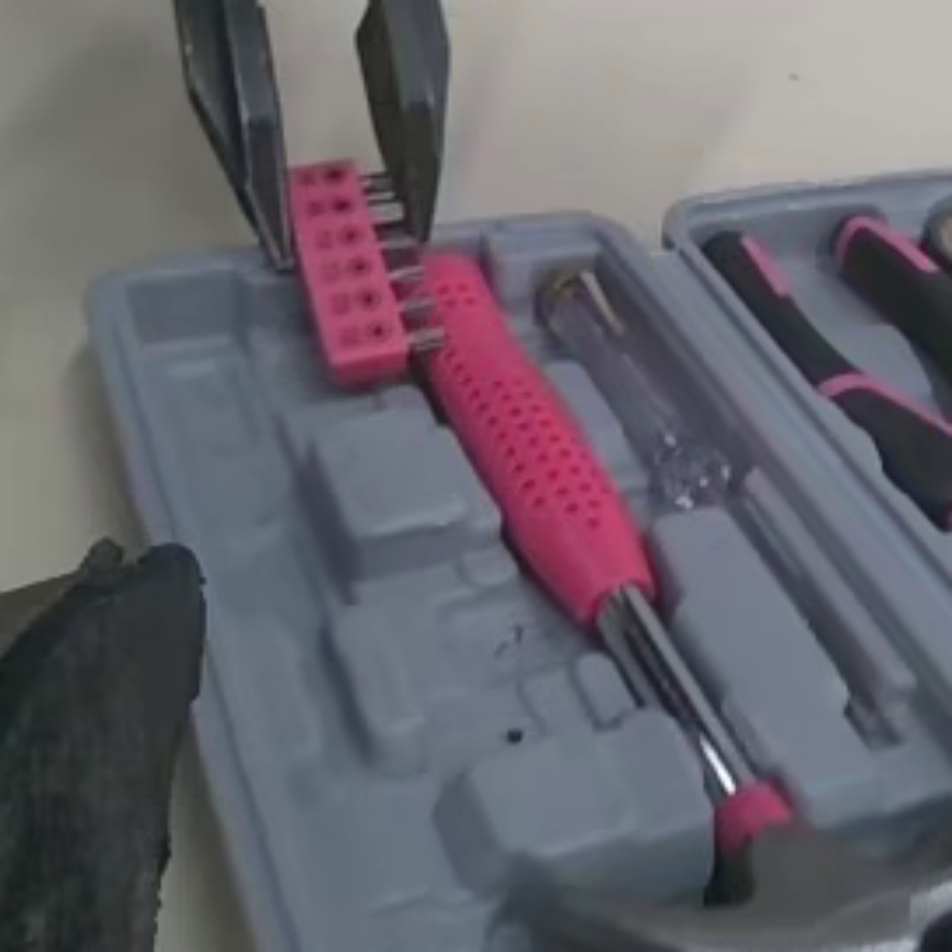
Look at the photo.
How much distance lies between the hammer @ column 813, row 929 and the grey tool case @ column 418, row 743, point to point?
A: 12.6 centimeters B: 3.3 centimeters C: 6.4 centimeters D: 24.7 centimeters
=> C: 6.4 centimeters
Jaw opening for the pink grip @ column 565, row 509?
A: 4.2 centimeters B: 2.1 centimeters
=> B: 2.1 centimeters
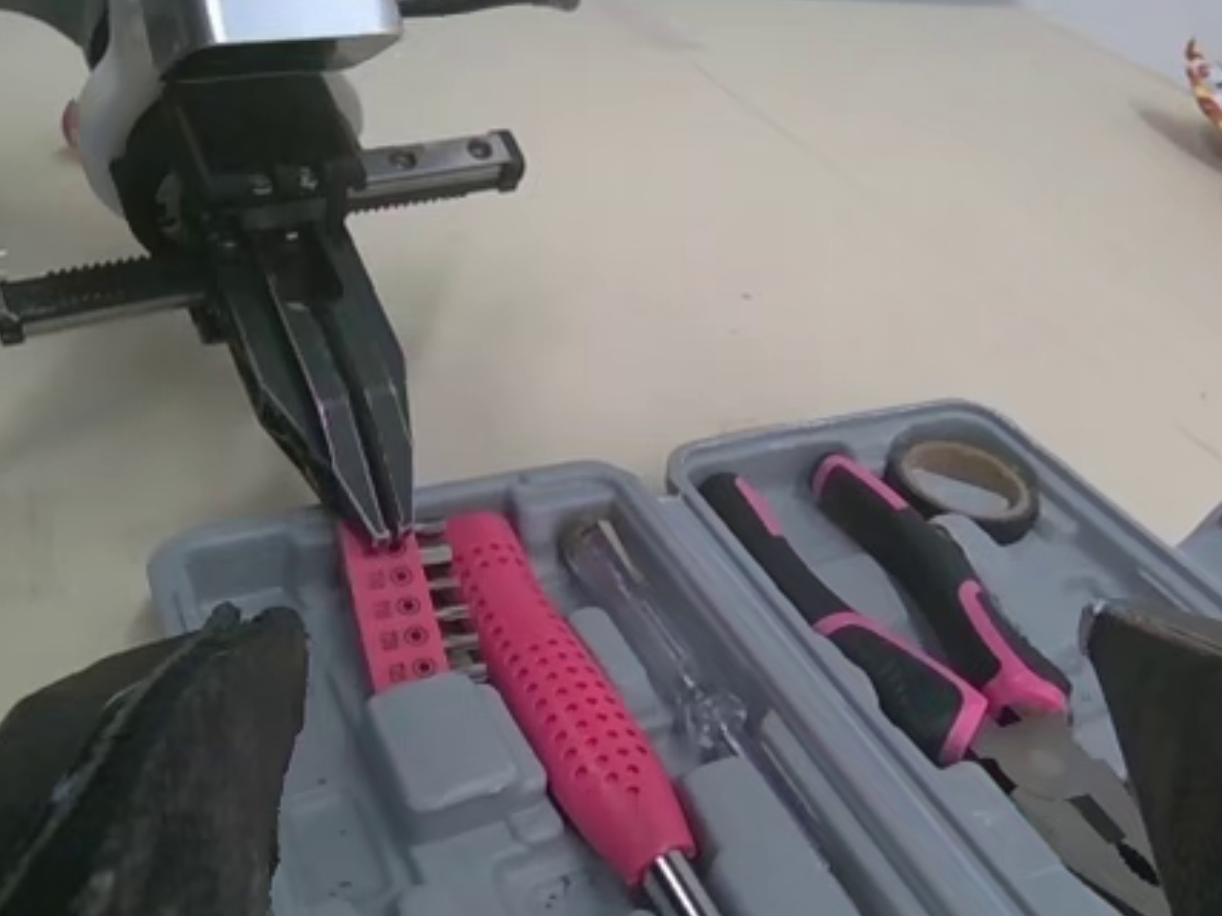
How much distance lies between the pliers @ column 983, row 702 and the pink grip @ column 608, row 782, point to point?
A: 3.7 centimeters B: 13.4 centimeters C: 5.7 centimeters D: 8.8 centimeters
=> D: 8.8 centimeters
